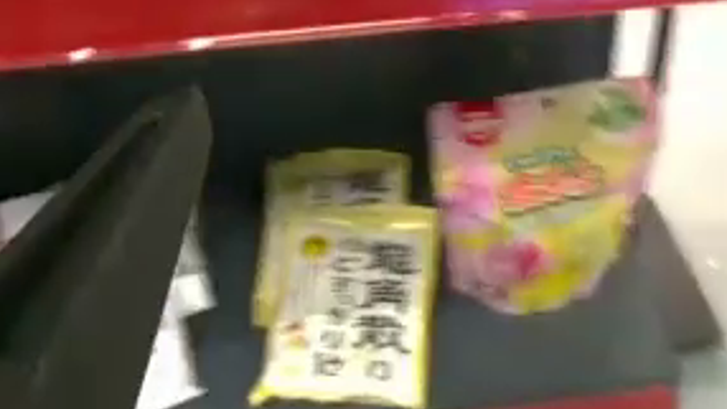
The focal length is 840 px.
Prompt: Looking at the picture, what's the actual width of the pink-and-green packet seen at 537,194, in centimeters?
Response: 16.1 centimeters

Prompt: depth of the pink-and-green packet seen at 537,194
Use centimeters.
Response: 63.5 centimeters

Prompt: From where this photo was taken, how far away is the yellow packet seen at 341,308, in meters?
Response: 0.685 meters

